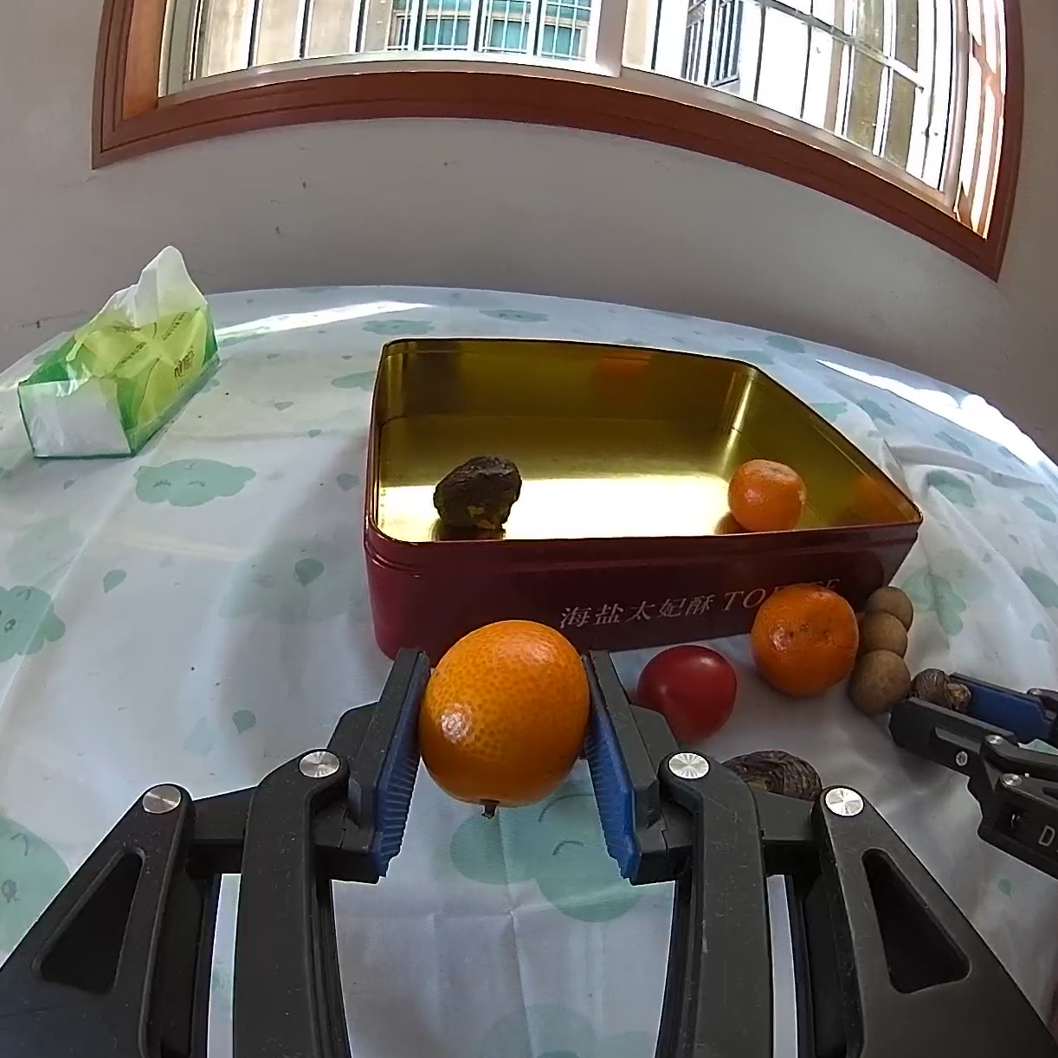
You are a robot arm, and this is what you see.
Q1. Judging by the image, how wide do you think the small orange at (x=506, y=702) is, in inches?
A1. 1.3in.

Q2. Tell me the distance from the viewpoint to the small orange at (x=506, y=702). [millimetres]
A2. 93mm.

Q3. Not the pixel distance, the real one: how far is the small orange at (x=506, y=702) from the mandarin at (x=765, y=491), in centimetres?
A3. 19.1cm.

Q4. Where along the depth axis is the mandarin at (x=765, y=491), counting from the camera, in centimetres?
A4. 23.0cm.

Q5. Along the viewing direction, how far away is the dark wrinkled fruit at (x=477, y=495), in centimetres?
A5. 21.1cm.

